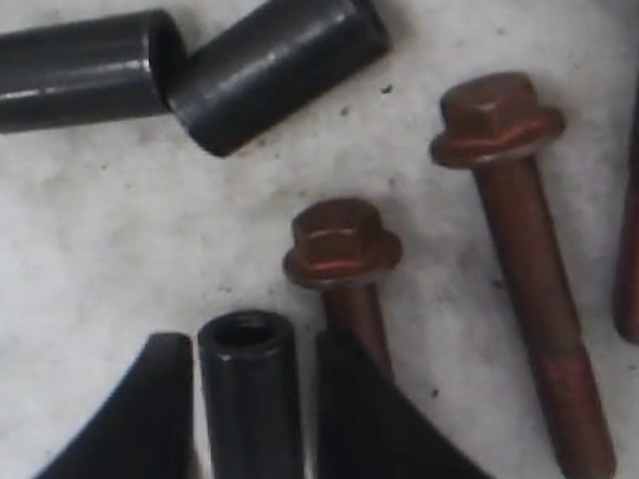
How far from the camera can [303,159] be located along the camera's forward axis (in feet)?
0.464

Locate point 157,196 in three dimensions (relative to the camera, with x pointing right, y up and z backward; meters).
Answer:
(-0.030, 0.008, -0.148)

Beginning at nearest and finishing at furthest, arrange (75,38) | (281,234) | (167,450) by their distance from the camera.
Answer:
(167,450) < (75,38) < (281,234)

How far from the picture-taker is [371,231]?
0.434 ft

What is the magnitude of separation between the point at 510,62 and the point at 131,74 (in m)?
0.061

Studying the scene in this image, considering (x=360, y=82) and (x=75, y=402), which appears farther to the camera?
(x=75, y=402)

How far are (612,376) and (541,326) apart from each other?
21 millimetres

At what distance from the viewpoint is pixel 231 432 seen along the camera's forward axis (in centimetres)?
14.5

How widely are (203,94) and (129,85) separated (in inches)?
0.48

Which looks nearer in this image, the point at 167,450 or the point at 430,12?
the point at 167,450

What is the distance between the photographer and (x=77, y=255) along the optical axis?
0.155 m

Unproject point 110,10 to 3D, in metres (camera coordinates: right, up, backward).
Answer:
(-0.037, 0.040, -0.136)

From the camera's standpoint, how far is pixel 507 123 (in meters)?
0.119

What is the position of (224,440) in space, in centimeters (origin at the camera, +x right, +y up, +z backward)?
(-1.7, -3.6, -14.7)

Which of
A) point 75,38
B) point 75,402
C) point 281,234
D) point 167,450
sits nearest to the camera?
point 167,450

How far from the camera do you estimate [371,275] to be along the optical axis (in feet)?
0.428

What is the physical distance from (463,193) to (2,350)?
0.327 feet

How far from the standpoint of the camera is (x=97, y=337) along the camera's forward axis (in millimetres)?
161

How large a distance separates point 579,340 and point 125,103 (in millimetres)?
84

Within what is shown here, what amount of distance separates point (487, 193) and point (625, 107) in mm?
26

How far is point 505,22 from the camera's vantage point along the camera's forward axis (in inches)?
5.03

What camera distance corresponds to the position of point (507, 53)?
0.425ft

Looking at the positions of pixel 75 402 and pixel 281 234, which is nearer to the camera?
pixel 281 234
